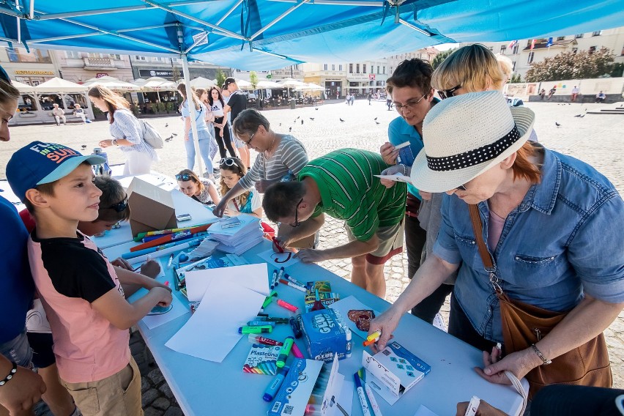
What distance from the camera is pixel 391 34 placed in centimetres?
303

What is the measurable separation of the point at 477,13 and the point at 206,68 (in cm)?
3317

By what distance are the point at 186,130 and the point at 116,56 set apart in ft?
93.5

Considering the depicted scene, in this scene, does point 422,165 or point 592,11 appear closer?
point 422,165

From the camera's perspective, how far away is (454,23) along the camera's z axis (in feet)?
8.38

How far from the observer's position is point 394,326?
1.16 m

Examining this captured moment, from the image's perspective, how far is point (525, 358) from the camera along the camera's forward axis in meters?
1.00

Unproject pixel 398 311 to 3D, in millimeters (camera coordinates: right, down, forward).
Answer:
(341, 410, 1195)

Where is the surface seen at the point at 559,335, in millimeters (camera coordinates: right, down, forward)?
(806, 413, 981)

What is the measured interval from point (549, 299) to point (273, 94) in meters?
40.9

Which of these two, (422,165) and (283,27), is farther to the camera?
(283,27)

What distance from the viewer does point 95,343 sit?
1.17 m

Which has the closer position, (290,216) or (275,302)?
(275,302)

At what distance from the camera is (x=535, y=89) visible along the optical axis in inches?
1194

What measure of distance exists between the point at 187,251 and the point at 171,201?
615mm

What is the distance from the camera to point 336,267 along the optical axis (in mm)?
3438

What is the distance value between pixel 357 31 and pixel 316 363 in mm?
3111

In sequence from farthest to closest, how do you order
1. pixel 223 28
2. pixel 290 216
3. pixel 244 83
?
pixel 244 83
pixel 223 28
pixel 290 216

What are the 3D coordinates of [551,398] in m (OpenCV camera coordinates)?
(0.42, 0.33, 0.53)

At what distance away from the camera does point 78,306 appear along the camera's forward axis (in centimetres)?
112

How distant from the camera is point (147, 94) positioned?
27.9m

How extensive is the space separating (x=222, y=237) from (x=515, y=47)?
4792cm

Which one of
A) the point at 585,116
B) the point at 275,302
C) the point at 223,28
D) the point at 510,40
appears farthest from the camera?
the point at 585,116
